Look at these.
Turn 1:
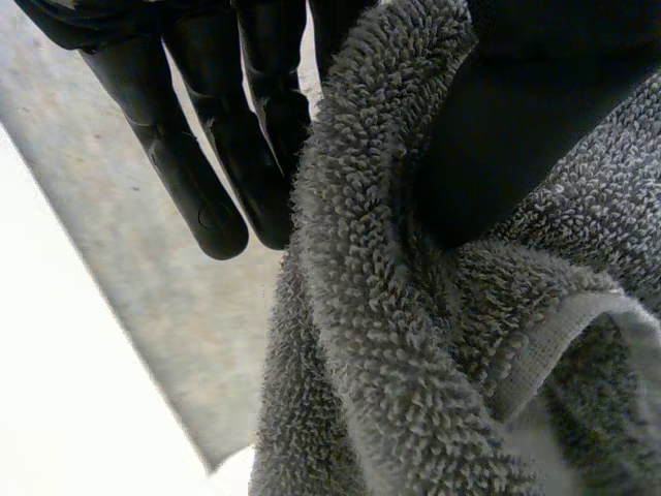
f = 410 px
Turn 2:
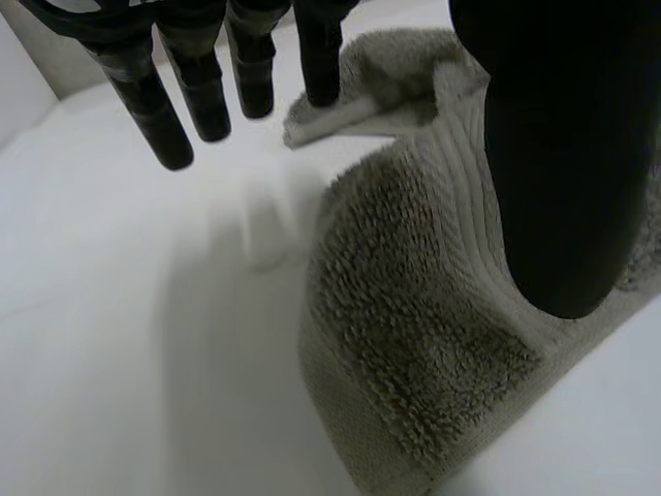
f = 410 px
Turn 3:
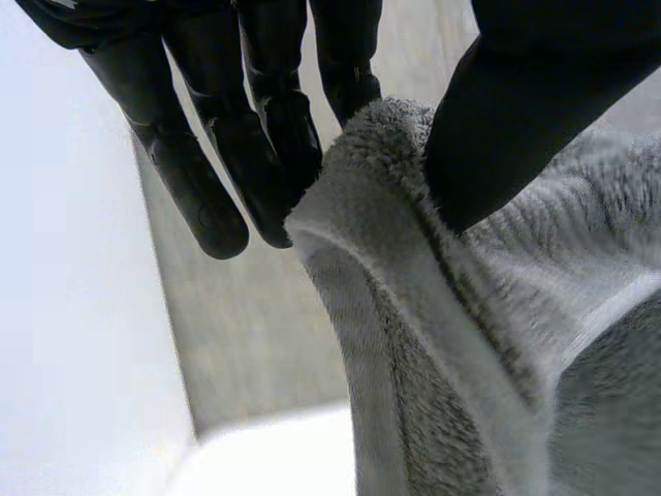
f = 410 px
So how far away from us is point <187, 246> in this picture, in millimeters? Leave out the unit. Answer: 707
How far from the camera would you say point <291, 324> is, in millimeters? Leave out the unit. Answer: 723
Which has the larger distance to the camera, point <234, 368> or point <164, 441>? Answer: point <234, 368>
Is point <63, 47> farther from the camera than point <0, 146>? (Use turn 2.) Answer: yes
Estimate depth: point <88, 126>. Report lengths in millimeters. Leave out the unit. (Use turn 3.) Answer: 583
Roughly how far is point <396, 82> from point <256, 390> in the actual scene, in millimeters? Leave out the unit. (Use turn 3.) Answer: 598
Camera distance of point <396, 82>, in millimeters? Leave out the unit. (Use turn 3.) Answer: 697
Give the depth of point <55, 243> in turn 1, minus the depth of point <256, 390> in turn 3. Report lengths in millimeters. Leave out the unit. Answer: -137
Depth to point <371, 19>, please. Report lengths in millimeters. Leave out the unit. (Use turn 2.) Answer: 560
